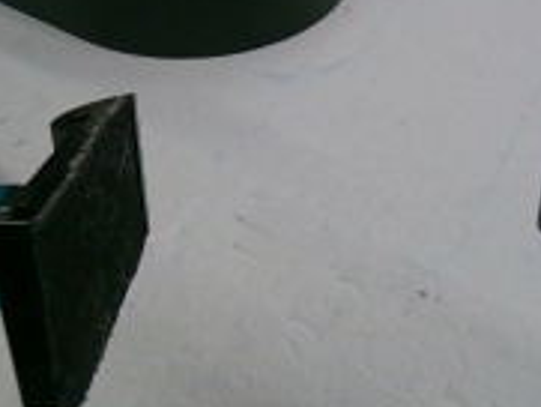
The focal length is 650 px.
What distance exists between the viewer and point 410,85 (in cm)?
25.0

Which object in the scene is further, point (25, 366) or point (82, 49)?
point (82, 49)

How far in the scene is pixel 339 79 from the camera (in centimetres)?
25.1

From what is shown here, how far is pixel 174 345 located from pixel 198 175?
0.205ft

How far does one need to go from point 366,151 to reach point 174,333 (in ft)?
0.303

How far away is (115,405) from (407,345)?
0.256ft

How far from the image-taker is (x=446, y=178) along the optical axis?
0.715 feet

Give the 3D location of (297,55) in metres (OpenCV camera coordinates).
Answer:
(0.011, -0.060, 0.262)

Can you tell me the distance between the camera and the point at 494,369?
173mm

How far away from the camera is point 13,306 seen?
2.95 inches

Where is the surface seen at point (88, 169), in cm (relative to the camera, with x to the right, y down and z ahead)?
(-2.4, -0.5, 8.8)

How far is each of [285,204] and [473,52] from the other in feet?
0.376

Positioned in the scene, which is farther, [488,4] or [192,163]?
[488,4]

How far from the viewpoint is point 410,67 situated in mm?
257

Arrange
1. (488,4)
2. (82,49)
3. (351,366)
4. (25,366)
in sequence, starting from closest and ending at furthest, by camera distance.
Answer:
1. (25,366)
2. (351,366)
3. (82,49)
4. (488,4)

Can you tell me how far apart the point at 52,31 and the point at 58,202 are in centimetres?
21.6

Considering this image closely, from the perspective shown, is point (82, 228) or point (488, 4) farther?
point (488, 4)

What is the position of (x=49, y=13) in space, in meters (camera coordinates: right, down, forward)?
(-0.091, -0.078, 0.267)

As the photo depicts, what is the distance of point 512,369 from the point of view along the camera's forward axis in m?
0.173

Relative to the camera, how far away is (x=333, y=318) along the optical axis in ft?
0.601

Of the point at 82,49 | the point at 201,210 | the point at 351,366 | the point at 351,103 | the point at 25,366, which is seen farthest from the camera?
the point at 82,49

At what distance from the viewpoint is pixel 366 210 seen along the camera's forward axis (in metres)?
0.209

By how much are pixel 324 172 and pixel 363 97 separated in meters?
0.043
